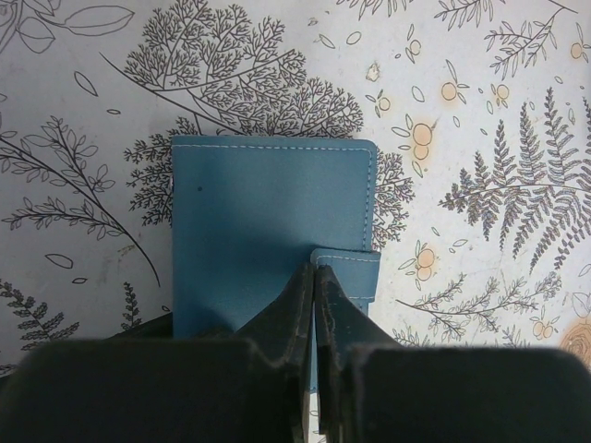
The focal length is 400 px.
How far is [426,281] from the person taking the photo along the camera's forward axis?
0.196m

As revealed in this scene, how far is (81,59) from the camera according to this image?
0.129 metres

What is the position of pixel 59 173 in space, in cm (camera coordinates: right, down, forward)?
(-7.7, -1.6, 13.3)

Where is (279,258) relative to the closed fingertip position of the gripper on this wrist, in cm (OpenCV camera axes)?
(-1.3, -0.6, 0.1)

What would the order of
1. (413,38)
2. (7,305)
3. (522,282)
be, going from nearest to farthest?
1. (7,305)
2. (413,38)
3. (522,282)

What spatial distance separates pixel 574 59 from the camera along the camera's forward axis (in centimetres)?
20.4

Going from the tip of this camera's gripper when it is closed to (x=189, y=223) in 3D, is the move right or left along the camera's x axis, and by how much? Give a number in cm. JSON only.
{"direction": "left", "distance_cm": 4.4}

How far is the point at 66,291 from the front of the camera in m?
0.140

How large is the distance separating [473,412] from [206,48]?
142 mm

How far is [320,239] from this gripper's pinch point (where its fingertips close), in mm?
14

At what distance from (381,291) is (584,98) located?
159mm

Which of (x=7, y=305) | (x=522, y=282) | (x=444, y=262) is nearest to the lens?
(x=7, y=305)

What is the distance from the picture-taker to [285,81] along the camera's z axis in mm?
153

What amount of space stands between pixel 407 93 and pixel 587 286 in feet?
0.605

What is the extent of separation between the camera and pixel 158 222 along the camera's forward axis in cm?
14.7

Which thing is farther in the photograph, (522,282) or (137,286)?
(522,282)

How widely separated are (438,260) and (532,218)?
0.219 ft

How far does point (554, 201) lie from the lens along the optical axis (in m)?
0.219

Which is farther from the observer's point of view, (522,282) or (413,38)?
(522,282)

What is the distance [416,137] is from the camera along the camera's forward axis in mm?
179

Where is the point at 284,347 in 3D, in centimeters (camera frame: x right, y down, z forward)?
(-0.2, 2.4, 7.5)

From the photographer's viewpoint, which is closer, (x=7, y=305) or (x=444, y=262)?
(x=7, y=305)

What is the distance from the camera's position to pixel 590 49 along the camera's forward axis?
0.207 metres

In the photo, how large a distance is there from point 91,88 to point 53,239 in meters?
0.051

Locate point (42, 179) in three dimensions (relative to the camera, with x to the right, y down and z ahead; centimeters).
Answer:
(-8.1, -1.3, 13.2)

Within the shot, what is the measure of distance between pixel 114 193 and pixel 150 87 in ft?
0.125

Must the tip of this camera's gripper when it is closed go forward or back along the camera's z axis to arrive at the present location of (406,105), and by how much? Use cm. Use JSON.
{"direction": "forward", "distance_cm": 2.5}
